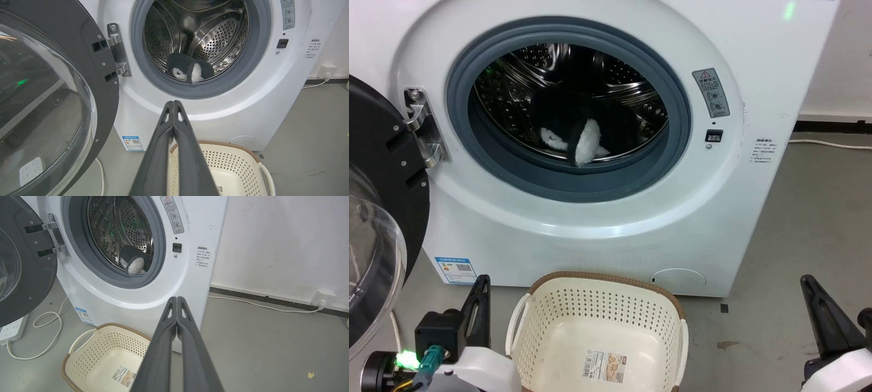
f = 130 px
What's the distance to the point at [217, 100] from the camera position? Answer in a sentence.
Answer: The scene depth at the point at [217, 100] is 44 centimetres.
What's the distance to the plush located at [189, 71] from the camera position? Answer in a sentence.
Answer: The scene depth at the plush located at [189, 71] is 49 centimetres.
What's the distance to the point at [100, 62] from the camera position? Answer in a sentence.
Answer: The scene depth at the point at [100, 62] is 29 centimetres.
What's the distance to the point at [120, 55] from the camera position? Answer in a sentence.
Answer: The scene depth at the point at [120, 55] is 36 centimetres.
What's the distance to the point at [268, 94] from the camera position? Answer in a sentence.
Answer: The scene depth at the point at [268, 94] is 39 centimetres.
